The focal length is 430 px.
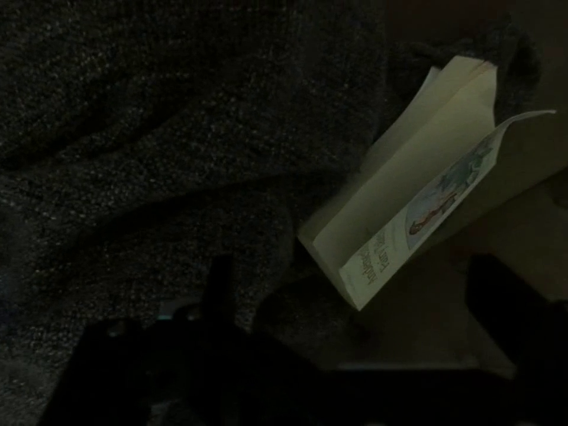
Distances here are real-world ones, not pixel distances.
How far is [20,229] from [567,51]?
1.720 ft

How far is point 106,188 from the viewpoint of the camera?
20.9cm

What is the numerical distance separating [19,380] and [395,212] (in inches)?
10.68

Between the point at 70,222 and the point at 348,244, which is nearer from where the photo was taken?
the point at 70,222

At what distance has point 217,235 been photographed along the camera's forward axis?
0.247m

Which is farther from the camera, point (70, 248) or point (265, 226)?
point (265, 226)

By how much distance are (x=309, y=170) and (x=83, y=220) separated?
0.130 meters

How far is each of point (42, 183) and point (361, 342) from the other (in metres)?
0.415

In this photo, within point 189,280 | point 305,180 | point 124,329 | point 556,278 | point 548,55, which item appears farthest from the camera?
point 556,278

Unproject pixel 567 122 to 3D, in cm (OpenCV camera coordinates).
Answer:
(32.2, -10.3, 50.3)

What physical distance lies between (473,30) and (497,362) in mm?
355

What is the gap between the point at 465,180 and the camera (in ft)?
1.317

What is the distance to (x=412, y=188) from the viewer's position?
34.1 centimetres

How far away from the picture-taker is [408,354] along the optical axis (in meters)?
0.508

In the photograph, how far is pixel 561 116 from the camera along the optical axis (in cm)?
49.4

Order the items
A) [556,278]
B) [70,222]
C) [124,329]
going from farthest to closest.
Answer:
[556,278] → [70,222] → [124,329]

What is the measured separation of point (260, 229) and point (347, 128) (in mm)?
90

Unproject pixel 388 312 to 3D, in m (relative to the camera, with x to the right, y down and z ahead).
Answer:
(0.128, 0.122, 0.535)

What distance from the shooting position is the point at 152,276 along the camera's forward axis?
23.3 centimetres

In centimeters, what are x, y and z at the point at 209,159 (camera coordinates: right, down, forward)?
(-3.9, -2.8, 22.6)

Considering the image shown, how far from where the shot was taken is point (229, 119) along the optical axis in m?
0.226

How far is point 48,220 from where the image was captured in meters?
0.200

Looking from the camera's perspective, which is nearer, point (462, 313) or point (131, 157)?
point (131, 157)
